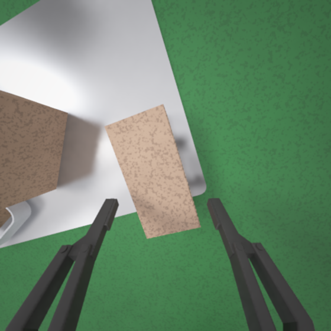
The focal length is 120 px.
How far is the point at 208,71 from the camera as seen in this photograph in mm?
151

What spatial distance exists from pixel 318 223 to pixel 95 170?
1.098ft

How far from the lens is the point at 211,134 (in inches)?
6.46

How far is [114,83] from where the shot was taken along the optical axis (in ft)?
0.54

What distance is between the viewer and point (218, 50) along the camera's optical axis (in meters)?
0.15

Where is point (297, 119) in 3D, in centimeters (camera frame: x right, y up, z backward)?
(16.5, 5.7, -15.1)

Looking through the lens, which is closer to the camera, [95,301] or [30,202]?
[30,202]

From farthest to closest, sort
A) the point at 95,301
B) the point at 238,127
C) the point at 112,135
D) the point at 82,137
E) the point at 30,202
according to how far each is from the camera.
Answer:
the point at 95,301 > the point at 30,202 > the point at 82,137 > the point at 238,127 > the point at 112,135

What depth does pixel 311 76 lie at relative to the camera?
142 millimetres

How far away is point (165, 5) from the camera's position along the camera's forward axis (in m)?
0.14

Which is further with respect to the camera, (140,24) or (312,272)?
(312,272)

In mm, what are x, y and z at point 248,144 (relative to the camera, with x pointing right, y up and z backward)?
(111, 29, -162)

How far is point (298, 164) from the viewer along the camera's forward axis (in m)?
0.16

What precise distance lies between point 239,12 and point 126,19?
134mm

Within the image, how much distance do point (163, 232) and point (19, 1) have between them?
35.3 cm

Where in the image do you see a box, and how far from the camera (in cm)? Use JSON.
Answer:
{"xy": [154, 172], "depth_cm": 13.4}

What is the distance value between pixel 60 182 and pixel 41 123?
0.318 feet

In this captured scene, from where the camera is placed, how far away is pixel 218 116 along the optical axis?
0.522ft
